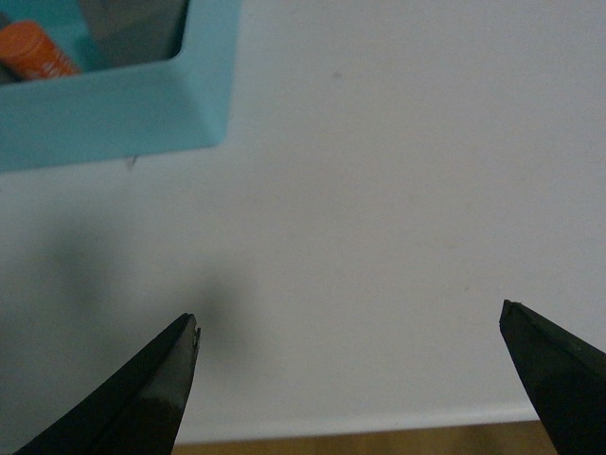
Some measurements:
How much approach distance remains between the fingertips and the orange cylinder at (30, 54) (cm)? Roughly is fine.
Answer:
around 28 cm
Does the orange cylinder at (30, 54) appear on the right-hand side relative to the gripper?
Answer:
no
To center the gripper's aim on the orange cylinder at (30, 54), which vertical direction in the camera picture?
Answer:
up
